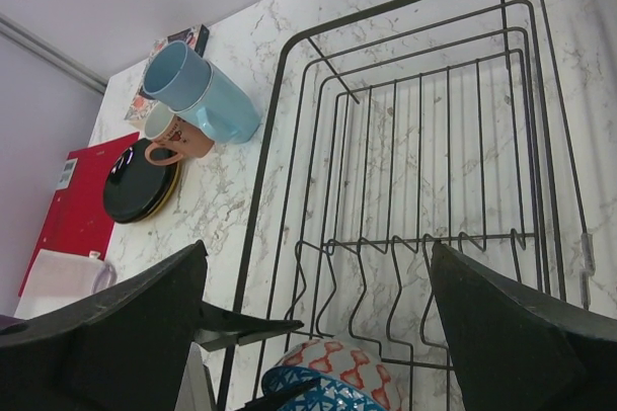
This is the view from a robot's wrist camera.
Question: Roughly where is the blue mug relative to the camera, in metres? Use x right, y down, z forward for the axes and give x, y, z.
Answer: (-0.166, -0.138, 0.462)

